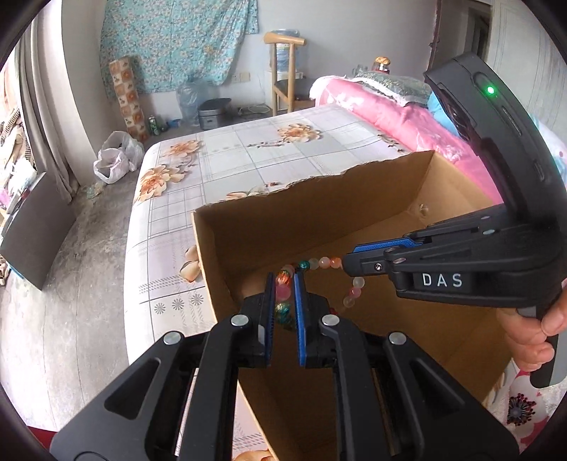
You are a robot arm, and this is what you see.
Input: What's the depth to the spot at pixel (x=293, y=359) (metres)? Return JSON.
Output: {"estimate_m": 0.180}
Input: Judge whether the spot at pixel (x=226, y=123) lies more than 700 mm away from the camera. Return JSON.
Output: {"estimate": true}
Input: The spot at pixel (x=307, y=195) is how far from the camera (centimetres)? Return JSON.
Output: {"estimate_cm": 18.9}
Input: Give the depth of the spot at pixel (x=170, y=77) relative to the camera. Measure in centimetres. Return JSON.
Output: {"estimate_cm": 130.7}
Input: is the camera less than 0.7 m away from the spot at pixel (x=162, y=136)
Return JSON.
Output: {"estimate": false}
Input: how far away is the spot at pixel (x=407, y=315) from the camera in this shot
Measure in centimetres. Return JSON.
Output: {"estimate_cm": 20.3}
